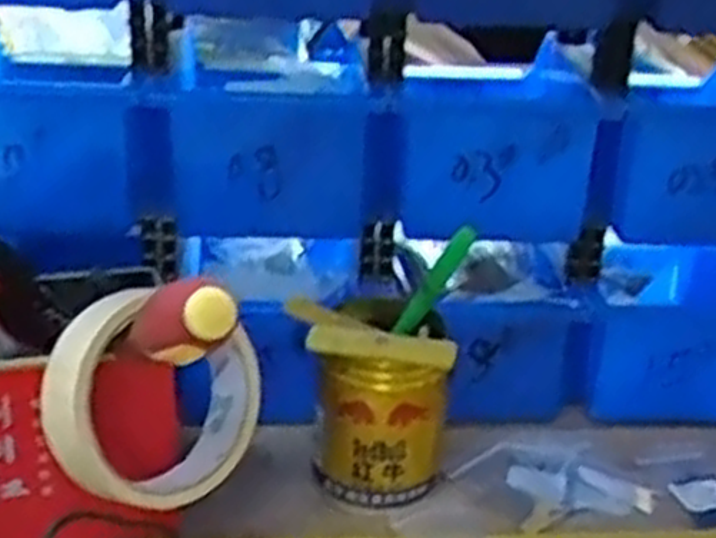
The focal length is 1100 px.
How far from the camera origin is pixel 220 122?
1.695 ft

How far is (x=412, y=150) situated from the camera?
54.2 centimetres

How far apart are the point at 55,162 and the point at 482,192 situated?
20.8 centimetres

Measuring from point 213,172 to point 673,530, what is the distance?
0.939 feet

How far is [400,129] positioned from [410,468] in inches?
6.46

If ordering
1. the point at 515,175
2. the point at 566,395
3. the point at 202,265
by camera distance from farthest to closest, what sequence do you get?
the point at 202,265, the point at 566,395, the point at 515,175

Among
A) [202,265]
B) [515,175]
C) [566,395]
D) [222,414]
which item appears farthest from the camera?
[202,265]

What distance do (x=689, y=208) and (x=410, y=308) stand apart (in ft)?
0.526

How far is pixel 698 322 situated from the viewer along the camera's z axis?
597mm

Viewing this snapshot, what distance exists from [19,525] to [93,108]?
0.190m

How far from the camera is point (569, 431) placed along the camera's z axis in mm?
601

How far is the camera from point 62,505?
48.6cm

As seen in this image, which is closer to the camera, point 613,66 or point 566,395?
point 613,66

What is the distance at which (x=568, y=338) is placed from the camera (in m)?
0.575

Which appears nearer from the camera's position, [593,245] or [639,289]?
[593,245]

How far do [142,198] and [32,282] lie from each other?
7.4 cm

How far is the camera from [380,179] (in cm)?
55.4

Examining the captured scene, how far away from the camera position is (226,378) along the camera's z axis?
1.609 ft

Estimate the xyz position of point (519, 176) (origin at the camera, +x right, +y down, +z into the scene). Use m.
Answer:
(0.080, -0.046, 0.543)

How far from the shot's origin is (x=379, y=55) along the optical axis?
1.779 ft

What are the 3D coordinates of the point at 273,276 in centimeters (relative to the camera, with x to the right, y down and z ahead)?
(-5.3, 0.5, 69.0)

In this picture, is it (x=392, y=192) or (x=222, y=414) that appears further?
(x=392, y=192)

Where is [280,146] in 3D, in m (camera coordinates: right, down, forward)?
(-0.037, -0.058, 0.524)
